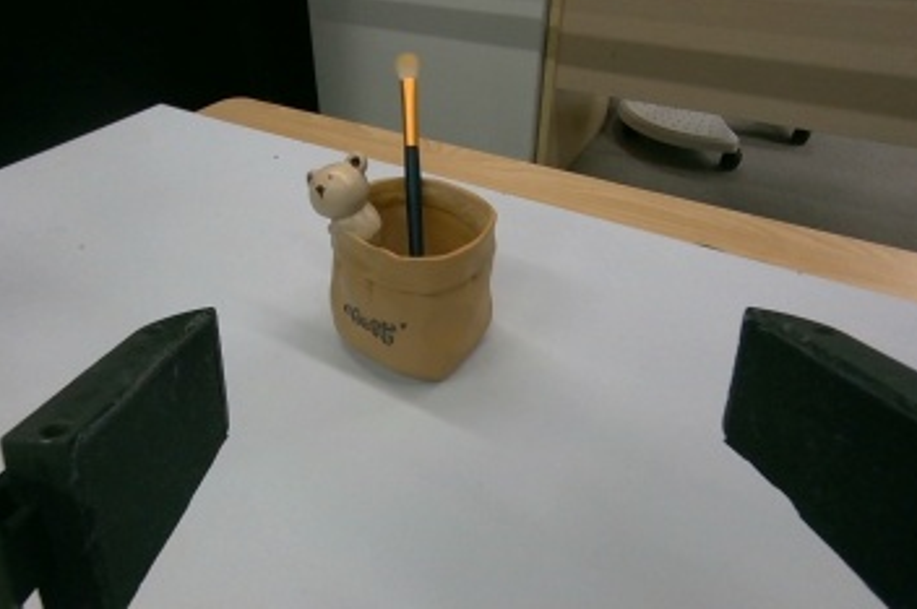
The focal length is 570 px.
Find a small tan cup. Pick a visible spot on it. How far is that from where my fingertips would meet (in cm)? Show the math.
Where the fingertips would meet: at (467, 339), depth ≈ 11.2 cm
Small tan cup: at (410, 303), depth ≈ 25.0 cm
Forward = object depth - fingertip depth = 25.0 - 11.2 = 13.8 cm
Right of the fingertips ≈ -1.4 cm
Down from the fingertips ≈ -0.6 cm
Distance = √(forward² + right² + down²) = √(13.8² + (-1.4)² + (-0.6)²) = 13.9 cm
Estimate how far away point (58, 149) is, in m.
0.518
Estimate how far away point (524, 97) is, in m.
1.462
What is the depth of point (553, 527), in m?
0.223
